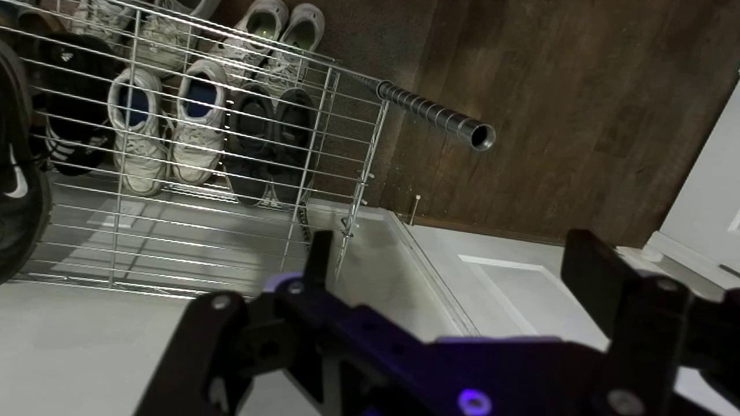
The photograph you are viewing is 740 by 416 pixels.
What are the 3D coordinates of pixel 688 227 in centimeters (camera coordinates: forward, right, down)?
(169.4, 126.1, 6.9)

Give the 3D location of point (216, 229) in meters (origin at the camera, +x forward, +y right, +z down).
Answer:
(0.980, -0.359, 0.044)

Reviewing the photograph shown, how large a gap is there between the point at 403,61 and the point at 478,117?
319 millimetres

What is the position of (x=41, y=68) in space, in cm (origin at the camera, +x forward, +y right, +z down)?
(75.7, -59.0, -25.3)

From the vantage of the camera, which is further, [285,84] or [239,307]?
[285,84]

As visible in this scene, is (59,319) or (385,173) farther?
(385,173)

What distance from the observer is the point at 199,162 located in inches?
37.94

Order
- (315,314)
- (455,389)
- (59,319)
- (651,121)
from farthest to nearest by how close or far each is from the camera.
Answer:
(651,121) > (59,319) > (315,314) > (455,389)

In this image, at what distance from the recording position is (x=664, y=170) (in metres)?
1.684

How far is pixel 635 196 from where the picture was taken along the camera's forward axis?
5.590 feet

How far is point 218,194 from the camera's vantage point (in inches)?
42.74

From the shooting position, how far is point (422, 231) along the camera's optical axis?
1406 millimetres

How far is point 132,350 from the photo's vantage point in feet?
2.013

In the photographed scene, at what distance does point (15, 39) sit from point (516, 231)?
151.5 cm

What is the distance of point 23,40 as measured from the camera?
2.446 feet

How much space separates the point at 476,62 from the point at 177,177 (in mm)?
936

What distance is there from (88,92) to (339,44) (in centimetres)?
65.6

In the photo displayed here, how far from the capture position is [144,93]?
32.96 inches

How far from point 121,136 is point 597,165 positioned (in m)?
1.545

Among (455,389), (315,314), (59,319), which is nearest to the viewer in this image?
(455,389)

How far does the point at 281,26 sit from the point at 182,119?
0.369 m

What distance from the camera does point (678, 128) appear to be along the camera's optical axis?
5.292 ft

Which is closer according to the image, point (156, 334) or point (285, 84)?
point (156, 334)
